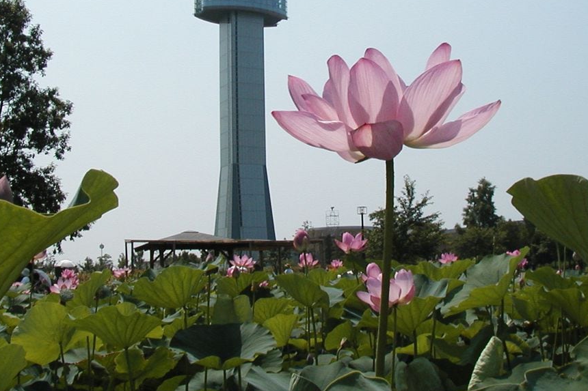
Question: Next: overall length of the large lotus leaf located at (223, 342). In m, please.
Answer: 0.36m

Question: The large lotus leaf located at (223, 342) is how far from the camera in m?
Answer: 3.99m

